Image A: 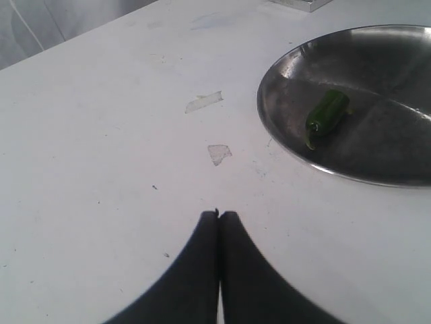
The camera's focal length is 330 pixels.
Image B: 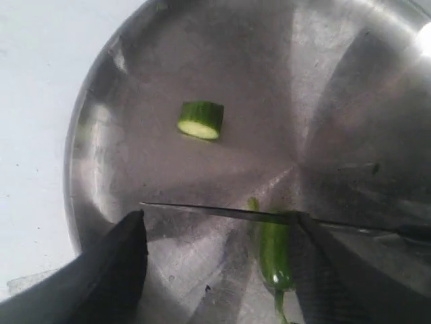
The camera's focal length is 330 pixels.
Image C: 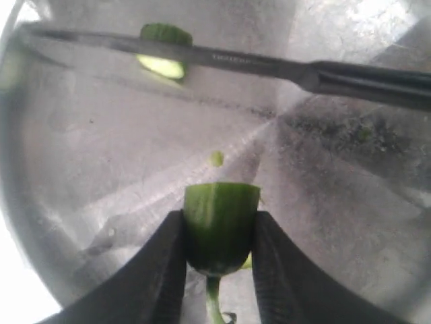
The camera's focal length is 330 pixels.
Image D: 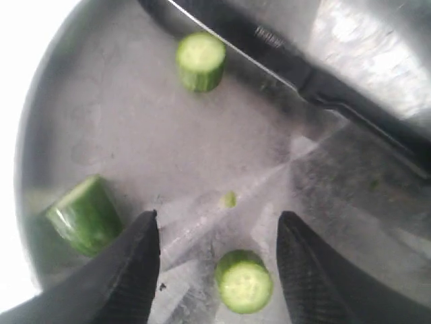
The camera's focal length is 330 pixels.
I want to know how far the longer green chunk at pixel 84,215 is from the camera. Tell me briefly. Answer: Somewhere near 134 mm.
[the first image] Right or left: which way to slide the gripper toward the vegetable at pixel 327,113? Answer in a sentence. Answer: It's right for the vegetable at pixel 327,113.
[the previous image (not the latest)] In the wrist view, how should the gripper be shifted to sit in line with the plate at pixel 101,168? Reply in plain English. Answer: Needs 52 mm left and 11 mm up to point at the plate at pixel 101,168.
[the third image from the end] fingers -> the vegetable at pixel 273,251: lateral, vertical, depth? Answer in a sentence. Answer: Go 27 mm right, 31 mm down and 32 mm forward.
